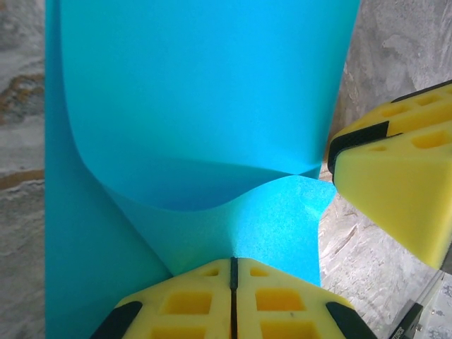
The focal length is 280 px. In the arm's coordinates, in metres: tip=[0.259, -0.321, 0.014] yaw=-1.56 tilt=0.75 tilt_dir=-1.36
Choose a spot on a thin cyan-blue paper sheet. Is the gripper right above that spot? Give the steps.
Thin cyan-blue paper sheet: pixel (171, 164)
Where the gripper would land: (229, 271)
Error right in the picture: about -0.019 m
Error up in the picture: about 0.042 m
Picture right, in the arm's axes = (cos(yaw), sin(yaw)) = (cos(-1.56), sin(-1.56)) = (0.011, -1.000)
Picture up, in the arm's axes = (-sin(yaw), cos(yaw)) = (1.000, 0.011)
Move = error right * picture right + error up * picture up = -0.019 * (0.011, -1.000) + 0.042 * (1.000, 0.011) = (0.042, 0.019) m
Goal = tip + move = (0.259, -0.321) + (0.042, 0.019) = (0.301, -0.302) m
Length of the move = sqrt(0.042^2 + 0.019^2) = 0.046 m
Lined up (within 0.02 m)? 0.046 >= 0.02, so no
